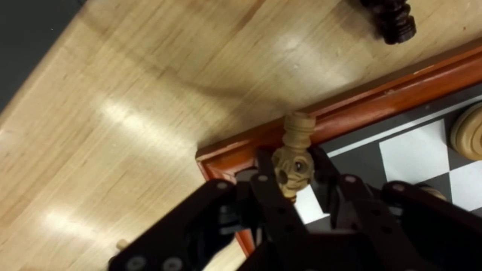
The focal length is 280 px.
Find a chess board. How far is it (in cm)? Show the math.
Location: (397, 149)
Endpoints: (325, 150), (454, 150)
Apparent size = 454 - 325 = 129 px
Actual size ≈ 8.0 cm
Distance = focal length * actual size / apparent size = 280 * 8.0 / 129 = 17.4 cm
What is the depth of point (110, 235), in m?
0.200
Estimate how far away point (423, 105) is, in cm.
15.8
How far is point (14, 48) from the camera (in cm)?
15.1
